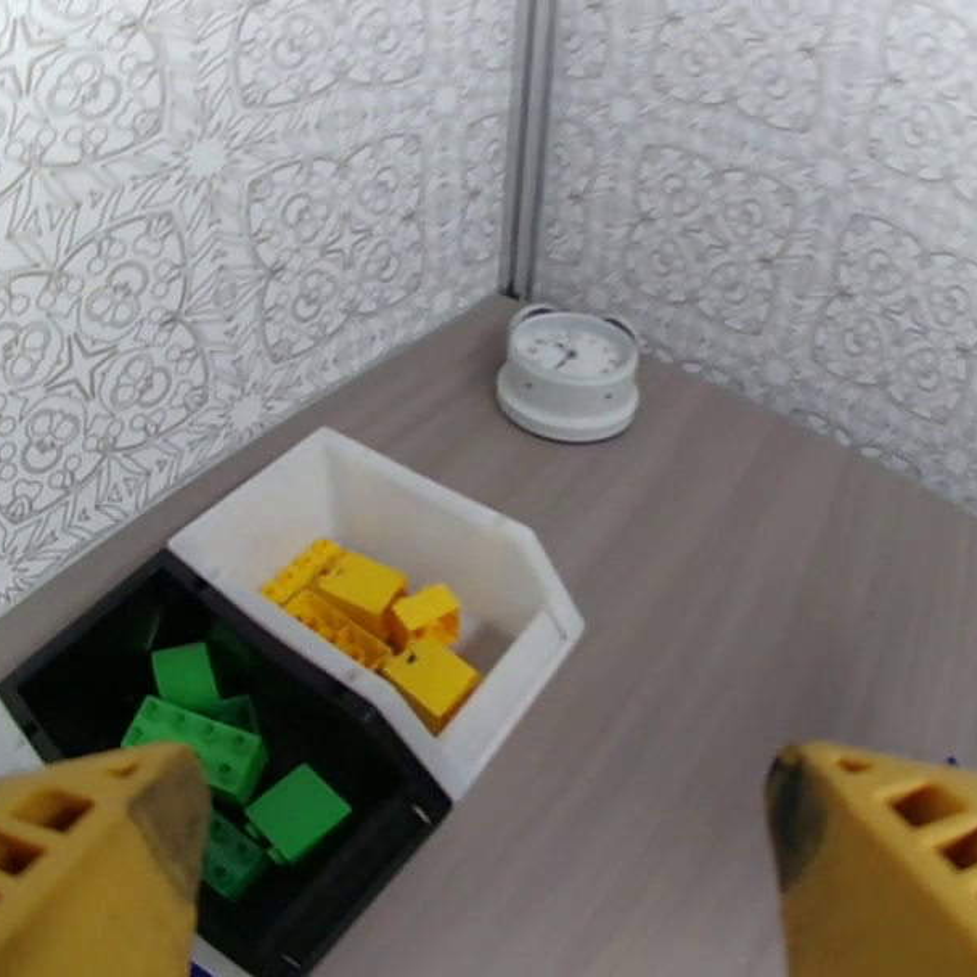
After img = np.fliplr(img), which side of the green brick at pixel <185, 674> is the yellow lego at pixel <431, 613> on, left or right? Answer: Left
Sliding the yellow lego at pixel <431, 613> straight sideways in the image until it meets the green brick at pixel <185, 674>, which direction would it travel: left or right? Answer: Left
